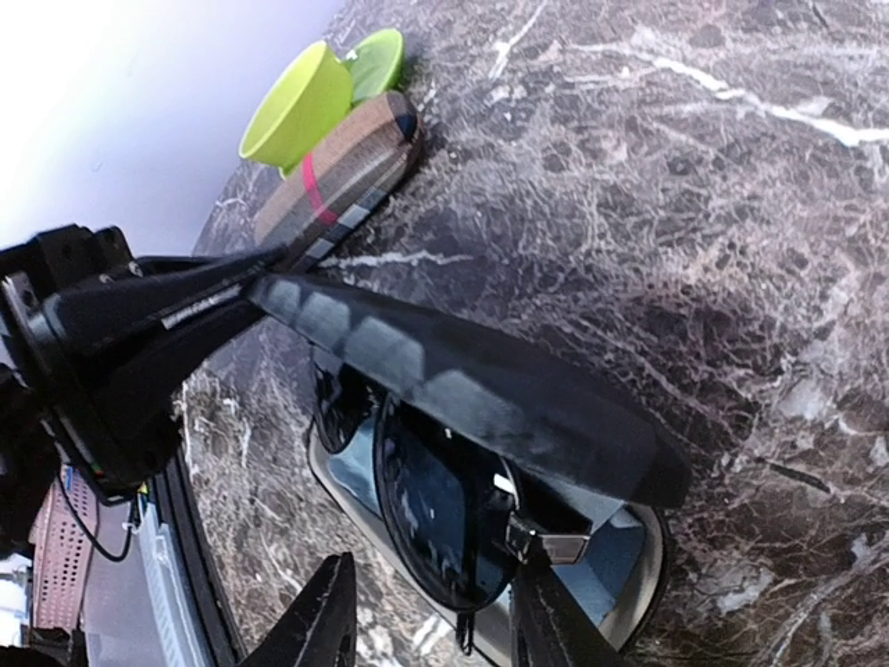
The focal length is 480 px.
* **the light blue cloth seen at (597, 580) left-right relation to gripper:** right
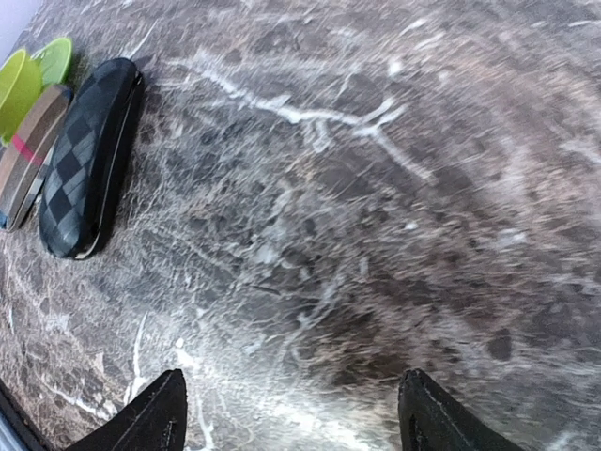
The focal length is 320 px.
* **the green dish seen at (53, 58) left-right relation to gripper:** left
